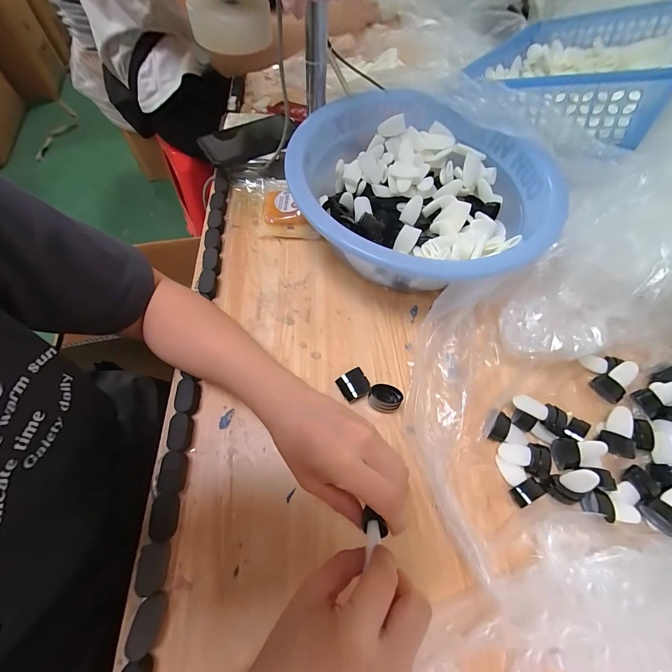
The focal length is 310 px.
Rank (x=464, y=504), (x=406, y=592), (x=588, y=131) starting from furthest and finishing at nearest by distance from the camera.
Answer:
(x=588, y=131) > (x=464, y=504) > (x=406, y=592)

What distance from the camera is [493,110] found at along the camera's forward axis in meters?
0.45

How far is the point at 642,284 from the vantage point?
32.1cm

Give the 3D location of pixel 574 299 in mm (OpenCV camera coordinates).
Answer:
(269, -42, 348)

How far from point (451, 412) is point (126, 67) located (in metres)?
0.95

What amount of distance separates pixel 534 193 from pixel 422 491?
1.366ft

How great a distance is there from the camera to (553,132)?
1.505ft

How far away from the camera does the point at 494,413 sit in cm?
33.5

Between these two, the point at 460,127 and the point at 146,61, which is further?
the point at 146,61

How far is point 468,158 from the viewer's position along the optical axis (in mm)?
475

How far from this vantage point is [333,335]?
397mm

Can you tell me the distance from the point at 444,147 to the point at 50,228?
1.692ft

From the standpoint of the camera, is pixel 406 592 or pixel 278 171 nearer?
pixel 406 592

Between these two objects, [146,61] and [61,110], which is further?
[61,110]

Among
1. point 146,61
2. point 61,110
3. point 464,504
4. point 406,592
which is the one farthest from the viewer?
point 61,110

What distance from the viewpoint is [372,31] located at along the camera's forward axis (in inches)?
29.22

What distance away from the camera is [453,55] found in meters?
0.71

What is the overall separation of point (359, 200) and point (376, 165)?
0.08 meters

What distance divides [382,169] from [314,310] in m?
0.26

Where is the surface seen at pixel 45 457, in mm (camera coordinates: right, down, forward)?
(-232, 97, 246)

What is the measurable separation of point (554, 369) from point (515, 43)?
0.77 m

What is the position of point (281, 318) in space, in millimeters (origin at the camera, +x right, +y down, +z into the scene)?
(-71, -23, 402)

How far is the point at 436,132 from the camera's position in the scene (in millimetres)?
496
